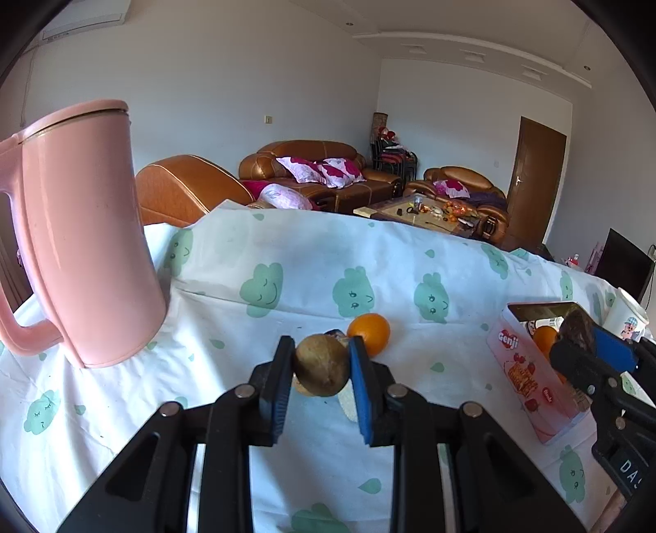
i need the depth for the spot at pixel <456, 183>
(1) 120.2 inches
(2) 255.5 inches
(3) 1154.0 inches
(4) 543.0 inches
(1) 120.2 inches
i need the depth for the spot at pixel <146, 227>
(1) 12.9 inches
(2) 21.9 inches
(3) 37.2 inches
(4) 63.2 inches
(1) 12.9 inches
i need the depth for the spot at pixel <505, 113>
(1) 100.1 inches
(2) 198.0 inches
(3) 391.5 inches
(1) 100.1 inches
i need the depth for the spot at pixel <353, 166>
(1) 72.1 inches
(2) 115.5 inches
(2) 115.5 inches
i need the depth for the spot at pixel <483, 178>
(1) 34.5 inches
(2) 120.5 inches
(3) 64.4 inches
(2) 120.5 inches
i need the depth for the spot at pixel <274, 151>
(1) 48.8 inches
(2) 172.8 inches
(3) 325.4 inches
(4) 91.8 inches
(4) 91.8 inches
